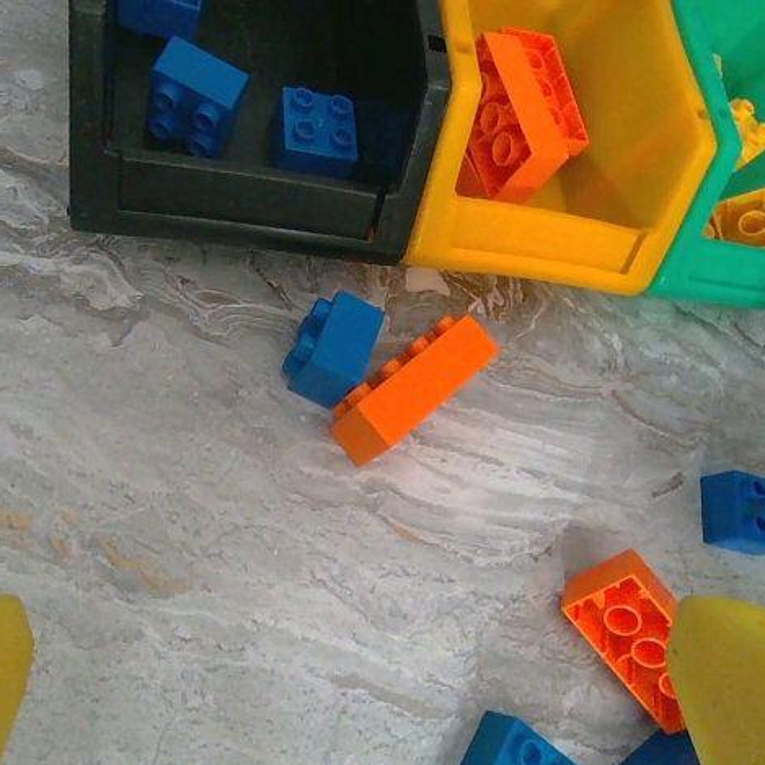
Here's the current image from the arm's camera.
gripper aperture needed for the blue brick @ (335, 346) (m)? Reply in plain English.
The true width of the blue brick @ (335, 346) is 0.028 m.

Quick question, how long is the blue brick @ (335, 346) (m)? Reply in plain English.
The physical length of the blue brick @ (335, 346) comes to roughly 0.042 m.

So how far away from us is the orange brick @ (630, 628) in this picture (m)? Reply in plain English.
The estimated depth of the orange brick @ (630, 628) from the camera is 0.240 m.

